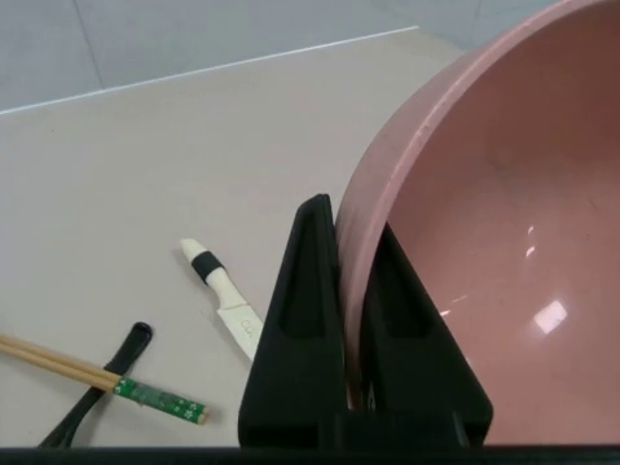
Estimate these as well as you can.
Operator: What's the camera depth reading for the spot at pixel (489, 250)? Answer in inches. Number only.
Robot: 6.0
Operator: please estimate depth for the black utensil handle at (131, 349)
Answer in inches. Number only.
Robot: 13.9
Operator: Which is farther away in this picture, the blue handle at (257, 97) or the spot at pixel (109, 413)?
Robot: blue handle not visible
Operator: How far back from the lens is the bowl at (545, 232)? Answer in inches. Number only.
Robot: 6.0
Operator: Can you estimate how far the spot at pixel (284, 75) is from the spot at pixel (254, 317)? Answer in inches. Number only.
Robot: 20.5
